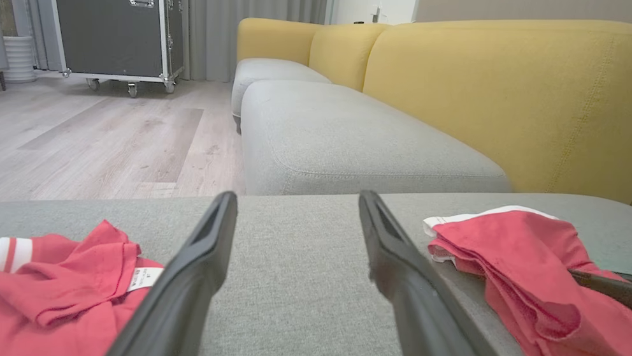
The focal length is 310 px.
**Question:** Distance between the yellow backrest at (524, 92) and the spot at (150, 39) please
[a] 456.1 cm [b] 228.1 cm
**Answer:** [b] 228.1 cm

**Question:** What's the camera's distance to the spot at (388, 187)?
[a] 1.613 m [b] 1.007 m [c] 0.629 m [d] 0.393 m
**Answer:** [c] 0.629 m

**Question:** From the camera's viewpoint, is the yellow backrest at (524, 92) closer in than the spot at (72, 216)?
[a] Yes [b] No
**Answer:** [b] No

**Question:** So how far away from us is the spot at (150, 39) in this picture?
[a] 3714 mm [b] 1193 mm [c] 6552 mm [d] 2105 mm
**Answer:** [d] 2105 mm

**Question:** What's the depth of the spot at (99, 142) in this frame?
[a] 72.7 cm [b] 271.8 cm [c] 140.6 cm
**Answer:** [c] 140.6 cm

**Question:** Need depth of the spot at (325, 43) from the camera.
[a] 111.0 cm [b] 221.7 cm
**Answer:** [b] 221.7 cm

